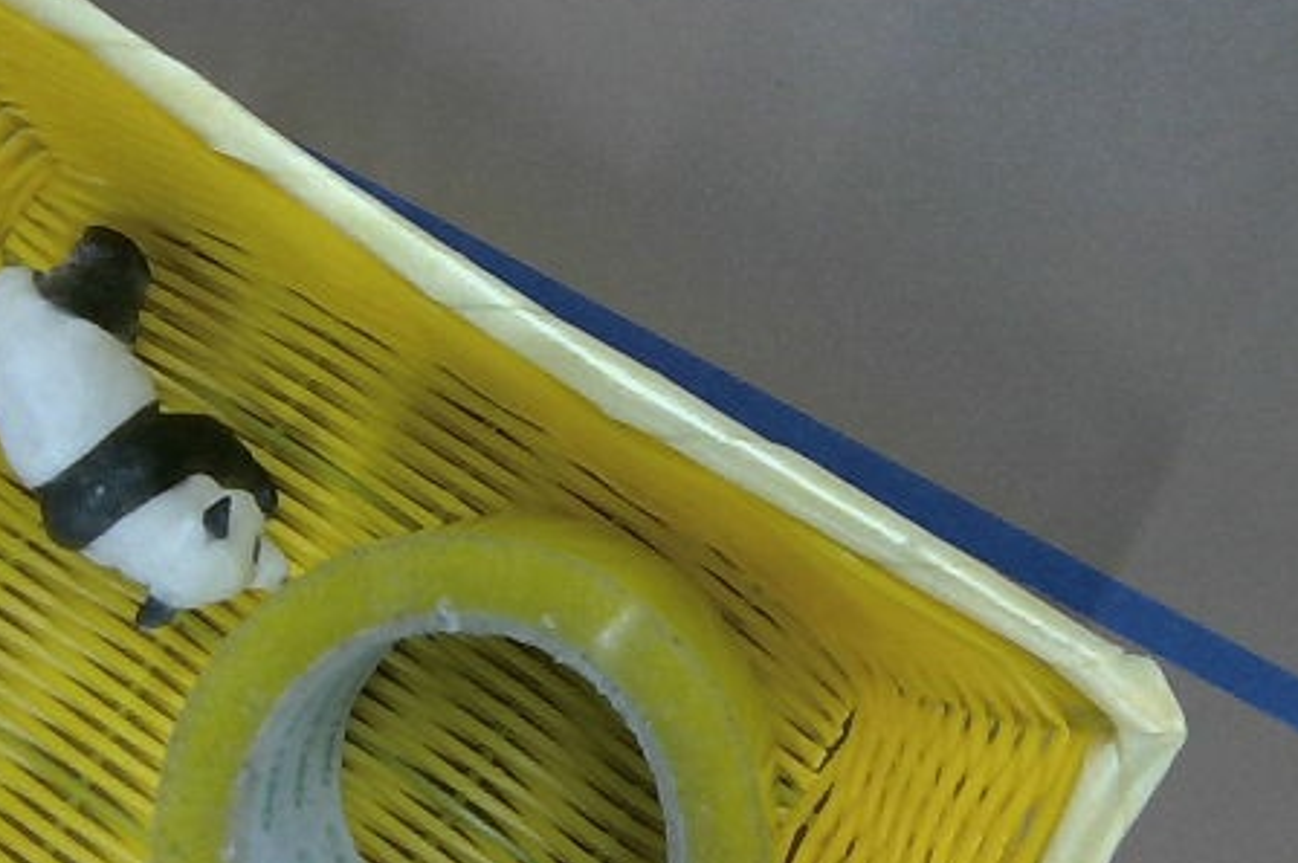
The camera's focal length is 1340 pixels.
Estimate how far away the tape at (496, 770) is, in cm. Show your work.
True size ≈ 11.0 cm
Endpoints: (166, 770), (763, 770)
Size in pixels = 763 - 166 = 597 px
Depth = focal length * true size / size in pixels = 1340 * 11.0 / 597 = 24.7 cm
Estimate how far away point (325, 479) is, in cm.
30.2
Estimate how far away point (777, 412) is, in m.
0.299
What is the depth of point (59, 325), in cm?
27.0
